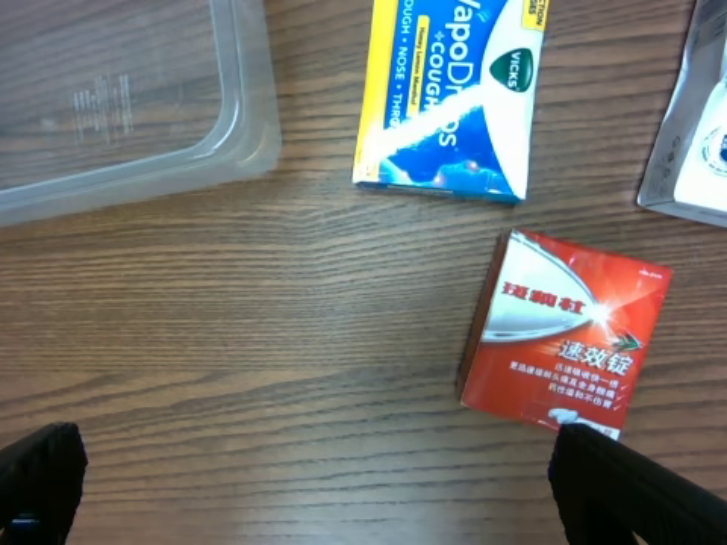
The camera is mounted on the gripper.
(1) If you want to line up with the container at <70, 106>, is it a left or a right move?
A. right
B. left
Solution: B
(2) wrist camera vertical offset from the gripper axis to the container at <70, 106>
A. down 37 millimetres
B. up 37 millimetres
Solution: B
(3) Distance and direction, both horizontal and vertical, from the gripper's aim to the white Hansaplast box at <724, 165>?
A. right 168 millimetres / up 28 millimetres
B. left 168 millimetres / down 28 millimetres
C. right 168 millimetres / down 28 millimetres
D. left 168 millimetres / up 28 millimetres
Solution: A
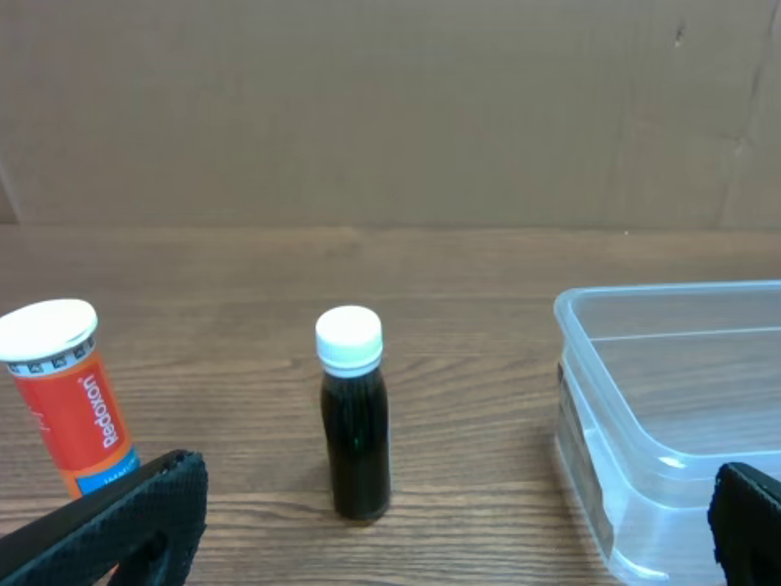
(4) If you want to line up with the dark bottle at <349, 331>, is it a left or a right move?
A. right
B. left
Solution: B
